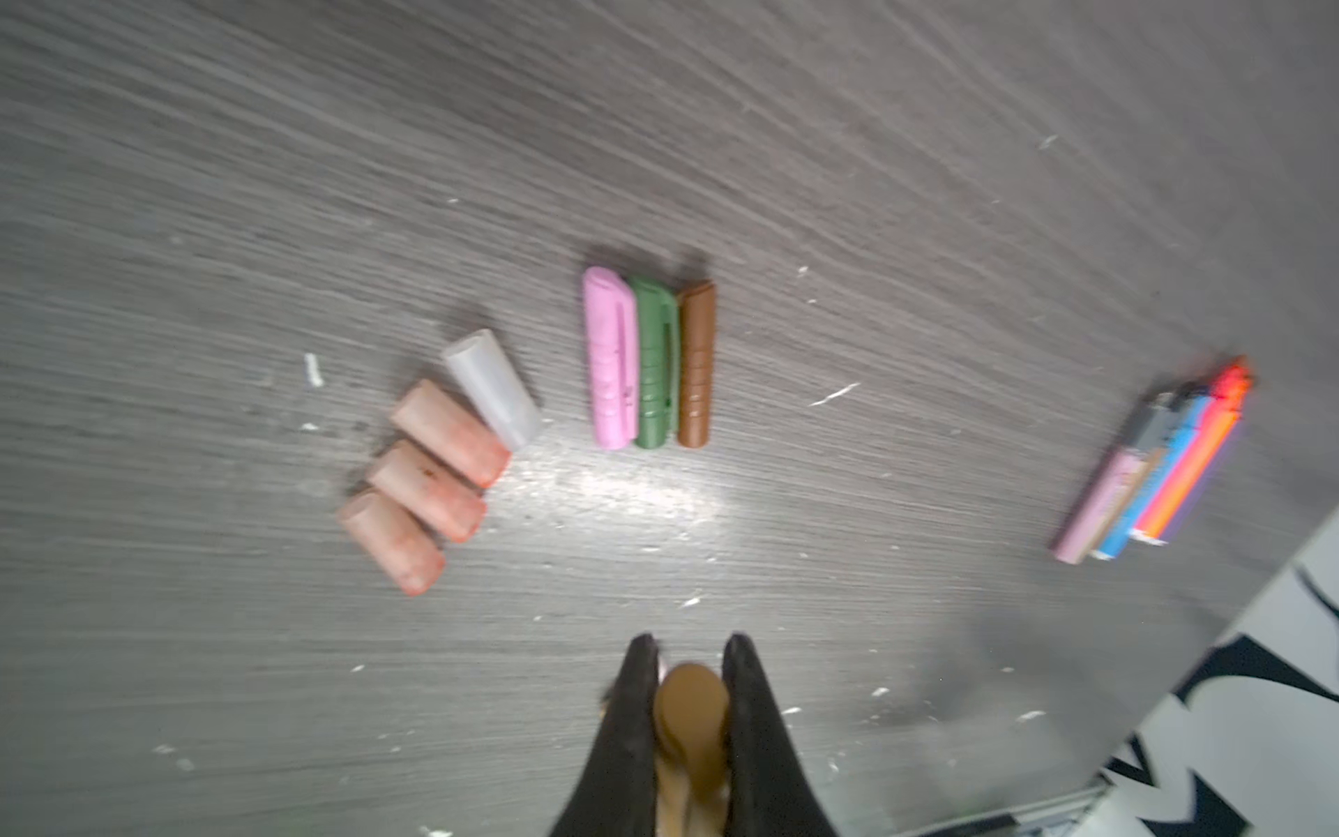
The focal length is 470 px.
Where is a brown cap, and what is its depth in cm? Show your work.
Position in the image: (697, 367)
Endpoints: (696, 282), (696, 448)
Size in pixels = 448 - 282 = 166 px
Actual size ~ 5.8 cm
Distance from the camera = focal length * actual size / size in pixels = 470 * 5.8 / 166 = 16.4 cm
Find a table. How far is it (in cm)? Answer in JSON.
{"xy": [216, 216], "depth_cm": 11.9}
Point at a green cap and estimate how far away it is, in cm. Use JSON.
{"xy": [655, 363], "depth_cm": 15.8}
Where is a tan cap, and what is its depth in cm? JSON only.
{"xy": [693, 700], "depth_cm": 7.4}
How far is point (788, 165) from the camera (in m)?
0.158
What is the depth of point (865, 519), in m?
0.246
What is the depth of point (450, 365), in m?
0.140
